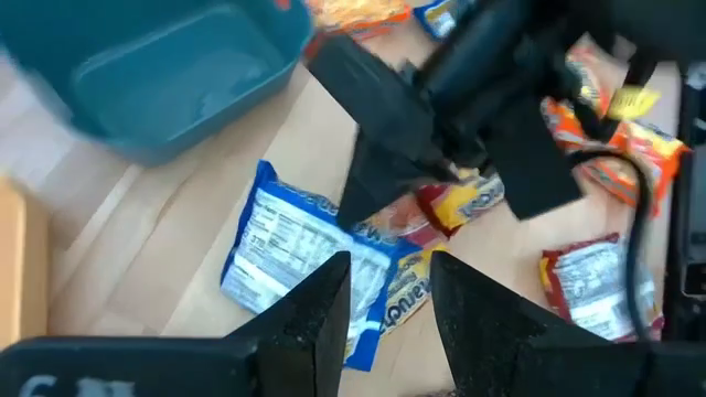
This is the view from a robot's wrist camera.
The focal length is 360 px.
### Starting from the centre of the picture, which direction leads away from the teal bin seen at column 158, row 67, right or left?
right

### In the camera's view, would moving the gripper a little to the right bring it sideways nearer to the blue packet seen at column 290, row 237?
no

